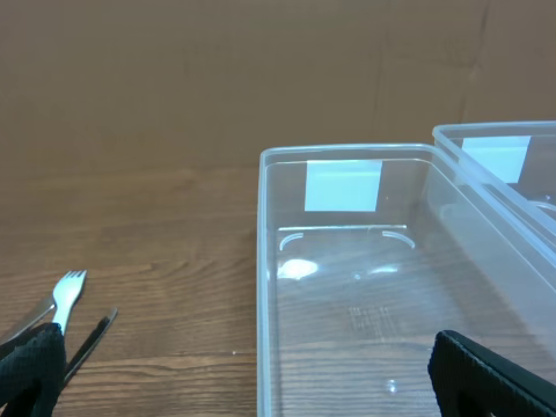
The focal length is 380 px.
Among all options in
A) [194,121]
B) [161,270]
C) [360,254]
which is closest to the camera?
[161,270]

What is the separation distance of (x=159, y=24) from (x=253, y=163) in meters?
0.244

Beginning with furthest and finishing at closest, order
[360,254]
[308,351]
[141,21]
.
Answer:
[141,21]
[360,254]
[308,351]

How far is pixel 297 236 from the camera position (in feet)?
1.430

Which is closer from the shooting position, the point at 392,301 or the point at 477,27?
the point at 392,301

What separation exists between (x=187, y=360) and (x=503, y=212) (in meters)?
0.269

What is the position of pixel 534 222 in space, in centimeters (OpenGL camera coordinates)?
(18.5, -1.1, -28.5)

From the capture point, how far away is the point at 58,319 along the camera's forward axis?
320 mm

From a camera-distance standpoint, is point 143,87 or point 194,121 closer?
point 143,87

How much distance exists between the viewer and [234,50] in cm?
52.7

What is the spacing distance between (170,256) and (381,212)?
0.801 feet

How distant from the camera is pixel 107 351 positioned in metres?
0.294

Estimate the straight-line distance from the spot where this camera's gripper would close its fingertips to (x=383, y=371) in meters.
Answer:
0.225

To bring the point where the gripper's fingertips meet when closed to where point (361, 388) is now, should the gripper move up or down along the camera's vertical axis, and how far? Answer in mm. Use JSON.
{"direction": "down", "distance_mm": 94}

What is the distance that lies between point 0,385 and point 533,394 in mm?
96

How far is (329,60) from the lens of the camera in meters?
0.552

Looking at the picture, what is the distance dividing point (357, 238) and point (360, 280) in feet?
0.241

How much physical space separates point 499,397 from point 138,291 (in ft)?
1.106

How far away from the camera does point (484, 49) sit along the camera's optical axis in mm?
576

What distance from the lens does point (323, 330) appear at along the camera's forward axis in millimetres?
317

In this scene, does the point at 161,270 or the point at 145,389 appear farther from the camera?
the point at 161,270

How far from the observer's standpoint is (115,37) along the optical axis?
19.57 inches

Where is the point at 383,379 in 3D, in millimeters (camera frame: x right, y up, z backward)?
(76, -124, -278)

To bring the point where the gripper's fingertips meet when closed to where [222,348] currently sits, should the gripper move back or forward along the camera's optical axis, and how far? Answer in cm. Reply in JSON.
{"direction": "forward", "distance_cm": 20.5}

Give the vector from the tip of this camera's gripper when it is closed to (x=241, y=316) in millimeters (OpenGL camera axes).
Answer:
(-24, -61, -235)

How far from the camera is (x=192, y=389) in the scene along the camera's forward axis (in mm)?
267

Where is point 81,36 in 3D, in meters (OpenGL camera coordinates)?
(-0.267, 0.234, -0.490)
